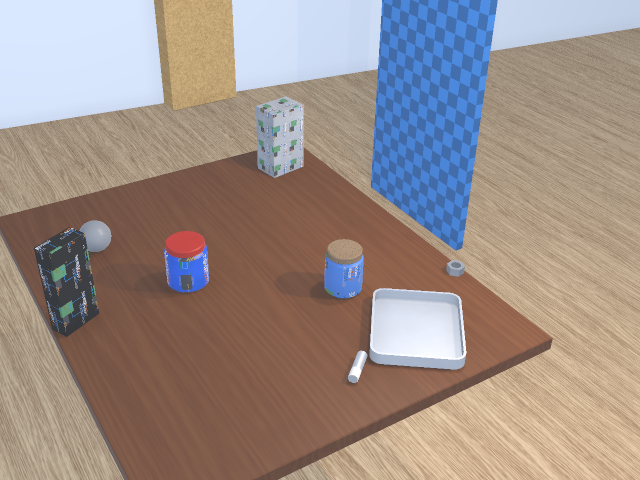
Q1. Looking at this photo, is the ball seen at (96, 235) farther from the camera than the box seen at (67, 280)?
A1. Yep.

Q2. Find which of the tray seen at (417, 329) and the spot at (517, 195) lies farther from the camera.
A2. The spot at (517, 195).

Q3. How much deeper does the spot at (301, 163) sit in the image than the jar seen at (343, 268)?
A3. 0.49 m.

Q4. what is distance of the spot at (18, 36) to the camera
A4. 3.47 m.

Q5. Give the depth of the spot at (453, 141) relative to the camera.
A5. 2.69 m.

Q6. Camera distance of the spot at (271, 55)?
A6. 4.05 m.

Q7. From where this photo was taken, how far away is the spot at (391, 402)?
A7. 1.29 m.

